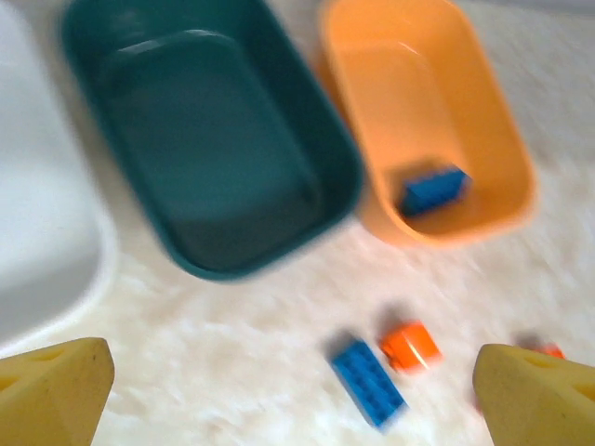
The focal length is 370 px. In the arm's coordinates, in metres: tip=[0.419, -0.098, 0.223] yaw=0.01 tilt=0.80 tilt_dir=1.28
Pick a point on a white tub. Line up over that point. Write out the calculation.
White tub: pixel (37, 214)
Going straight down, the gripper lands at: (217, 345)
Gap right in the image ≈ -0.140 m
Gap up in the image ≈ 0.093 m
Image right, in the arm's axes = (cos(yaw), sin(yaw)) = (cos(0.01), sin(0.01)) = (1.000, 0.010)
Image up, in the arm's axes = (-sin(yaw), cos(yaw)) = (-0.010, 1.000)
Move = gap right × image right + gap up × image up = -0.140 × (1.000, 0.010) + 0.093 × (-0.010, 1.000) = (-0.141, 0.092) m
New position = tip + move = (0.419, -0.098) + (-0.141, 0.092) = (0.278, -0.006) m
Distance to move = √((-0.141)² + 0.092²) = 0.168 m
Lined up before moving (within 0.02 m)? 0.168 ≥ 0.02, so no
